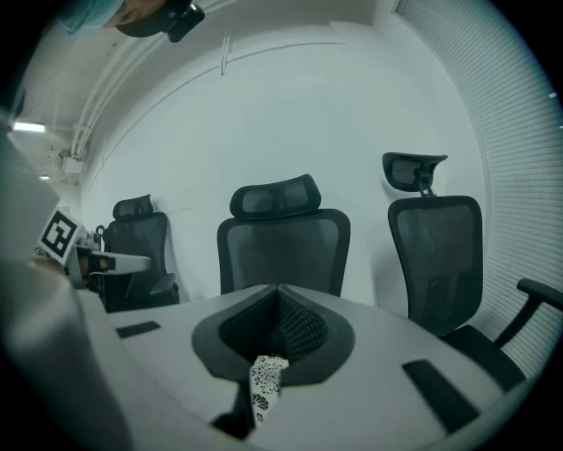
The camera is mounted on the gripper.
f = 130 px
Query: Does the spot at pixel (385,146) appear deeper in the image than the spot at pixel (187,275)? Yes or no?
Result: No
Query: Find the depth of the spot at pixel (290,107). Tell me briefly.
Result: Maybe 21.8 inches.
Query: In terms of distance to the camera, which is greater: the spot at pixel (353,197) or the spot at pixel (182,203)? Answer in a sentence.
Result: The more distant is the spot at pixel (182,203).
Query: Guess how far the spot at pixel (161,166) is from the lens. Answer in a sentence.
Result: It's about 28.6 inches away.
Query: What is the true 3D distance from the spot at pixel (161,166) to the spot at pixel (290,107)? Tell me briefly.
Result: 37.3 inches
